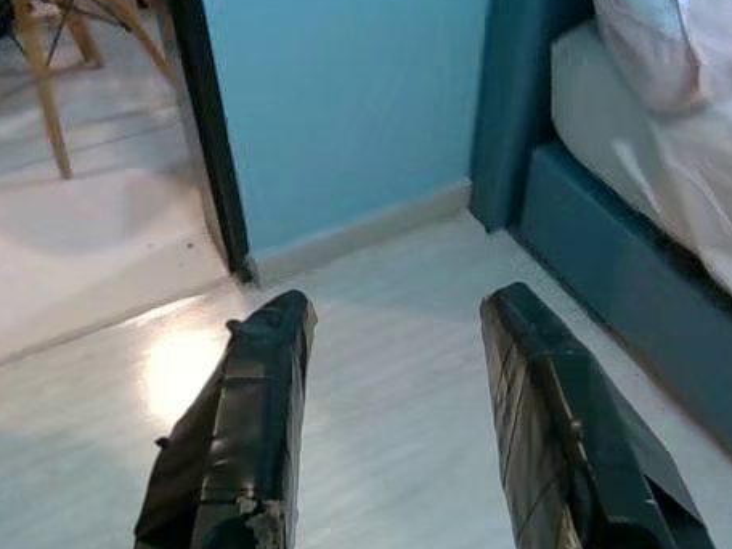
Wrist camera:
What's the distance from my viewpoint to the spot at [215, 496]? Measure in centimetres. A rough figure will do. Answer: 6cm.
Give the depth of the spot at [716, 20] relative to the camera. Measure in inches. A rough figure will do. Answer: 25in.
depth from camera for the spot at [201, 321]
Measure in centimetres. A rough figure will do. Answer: 102cm.
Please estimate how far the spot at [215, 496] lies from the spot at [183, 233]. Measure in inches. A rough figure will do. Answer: 45in.
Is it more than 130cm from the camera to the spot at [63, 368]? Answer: Nope.
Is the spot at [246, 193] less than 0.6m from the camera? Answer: Nope.
